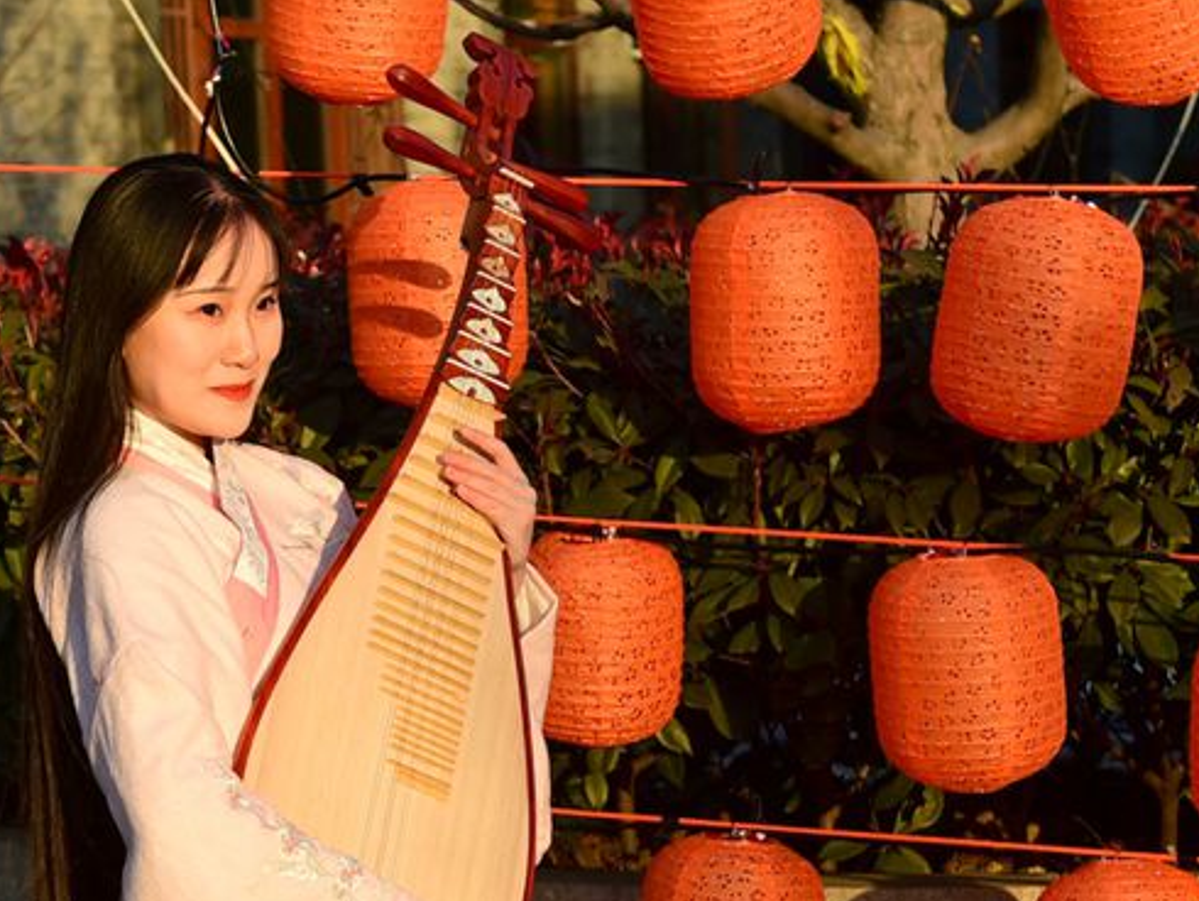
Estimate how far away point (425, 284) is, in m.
4.129
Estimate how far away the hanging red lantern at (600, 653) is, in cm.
412.9
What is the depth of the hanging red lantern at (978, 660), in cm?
397.5
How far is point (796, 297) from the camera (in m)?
3.980
